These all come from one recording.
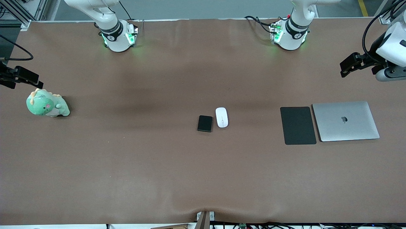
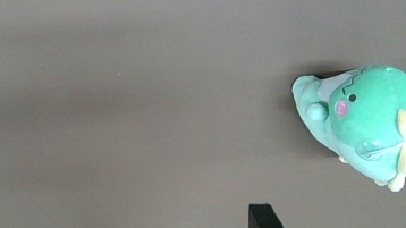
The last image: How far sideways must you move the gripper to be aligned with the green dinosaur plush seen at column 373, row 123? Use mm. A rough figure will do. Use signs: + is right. 241
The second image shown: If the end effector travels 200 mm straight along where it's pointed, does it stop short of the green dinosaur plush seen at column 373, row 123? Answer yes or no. Yes.
